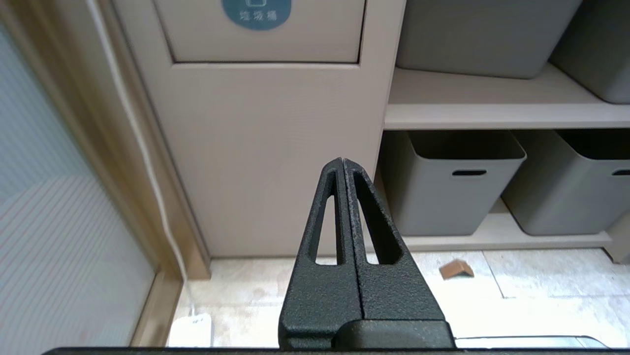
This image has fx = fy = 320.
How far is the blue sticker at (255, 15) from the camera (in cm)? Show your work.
Physical size ≈ 9.0 cm
Opposite edges: (227, 15), (289, 15)
Size in the image = 289 - 227 = 62 px
Distance = focal length × physical size / size in the image = 320 × 9.0 / 62 = 46.5 cm
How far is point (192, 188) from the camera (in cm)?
68.8
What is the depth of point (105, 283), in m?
0.549
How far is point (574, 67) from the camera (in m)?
0.726
